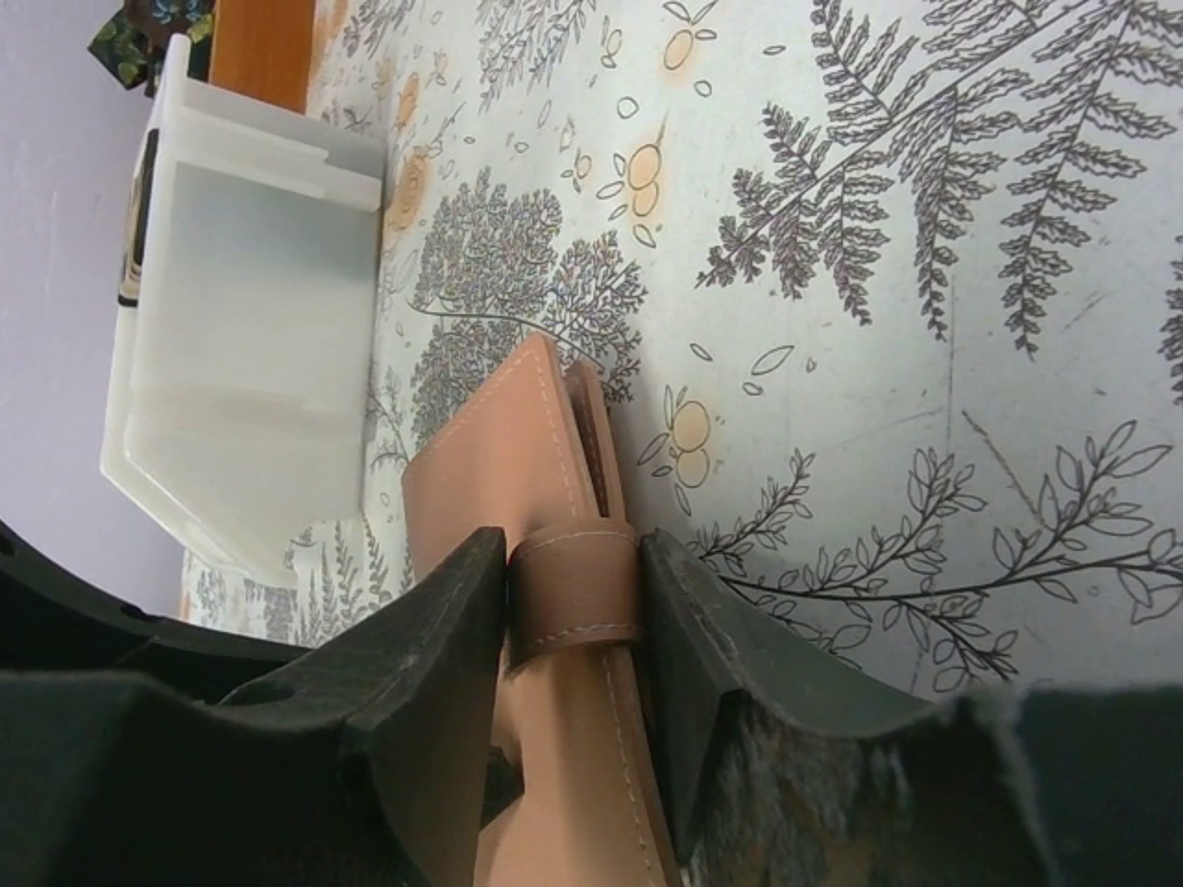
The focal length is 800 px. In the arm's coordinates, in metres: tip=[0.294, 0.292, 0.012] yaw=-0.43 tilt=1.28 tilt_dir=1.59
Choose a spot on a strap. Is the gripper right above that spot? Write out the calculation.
Strap: pixel (573, 562)
Spot straight below the gripper: (642, 552)
Offset right in the picture: about 0.013 m (measured parallel to the ground, though from here the point appears left of the landing spot)
Offset up in the picture: about -0.003 m
Picture right, in the arm's axes = (cos(yaw), sin(yaw)) = (cos(-0.43), sin(-0.43)) = (0.909, -0.417)
Picture up, in the arm's axes = (-sin(yaw), cos(yaw)) = (0.417, 0.909)
Move = offset right * picture right + offset up * picture up = 0.013 * (0.909, -0.417) + (-0.003) * (0.417, 0.909) = (0.011, -0.008) m
New position = tip + move = (0.294, 0.292) + (0.011, -0.008) = (0.305, 0.284) m
Length of the move = sqrt(0.011^2 + (-0.008)^2) = 0.014 m
Lined up (within 0.02 m)? 0.014 < 0.02, so yes
